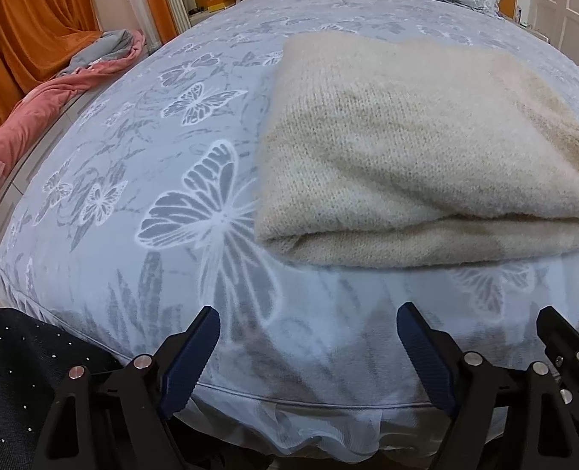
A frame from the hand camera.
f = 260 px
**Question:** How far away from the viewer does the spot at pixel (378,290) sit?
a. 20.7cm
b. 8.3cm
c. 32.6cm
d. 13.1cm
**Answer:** d

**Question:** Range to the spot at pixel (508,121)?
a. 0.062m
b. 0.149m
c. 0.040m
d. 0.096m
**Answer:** d

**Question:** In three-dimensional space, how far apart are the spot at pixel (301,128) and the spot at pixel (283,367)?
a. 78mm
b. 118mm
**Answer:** b

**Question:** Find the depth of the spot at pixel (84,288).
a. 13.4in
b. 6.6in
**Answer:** b

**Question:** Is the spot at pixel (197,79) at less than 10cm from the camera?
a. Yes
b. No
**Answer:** b

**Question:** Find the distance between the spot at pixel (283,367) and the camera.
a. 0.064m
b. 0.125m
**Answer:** b

